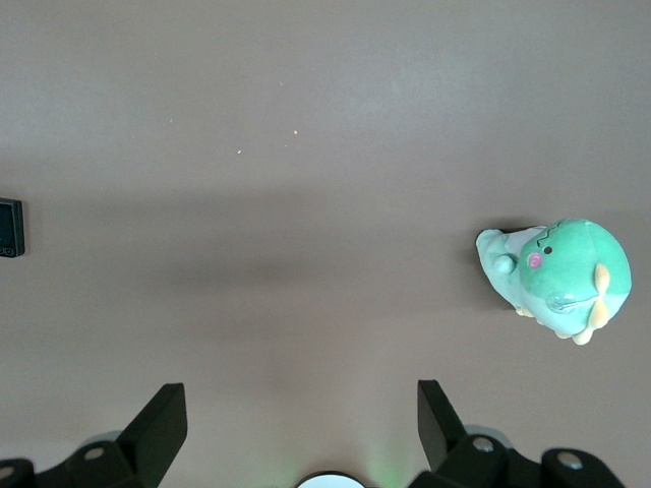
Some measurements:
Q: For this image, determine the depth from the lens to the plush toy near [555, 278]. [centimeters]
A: approx. 40.0 centimeters
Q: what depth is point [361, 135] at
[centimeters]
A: approx. 52.5 centimeters
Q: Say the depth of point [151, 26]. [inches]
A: approx. 19.5 inches
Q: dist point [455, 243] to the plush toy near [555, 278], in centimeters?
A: approx. 17.2 centimeters
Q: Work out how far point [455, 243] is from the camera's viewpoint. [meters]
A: approx. 0.560 meters
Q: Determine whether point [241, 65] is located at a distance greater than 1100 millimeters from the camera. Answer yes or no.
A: no
